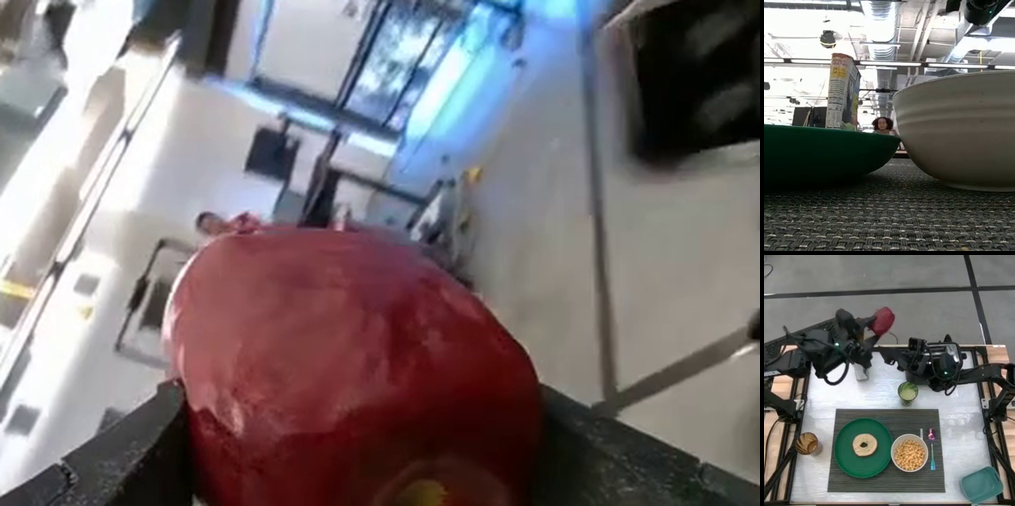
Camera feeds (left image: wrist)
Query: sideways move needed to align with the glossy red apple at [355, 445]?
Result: left by 3 millimetres
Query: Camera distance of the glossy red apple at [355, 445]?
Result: around 83 millimetres
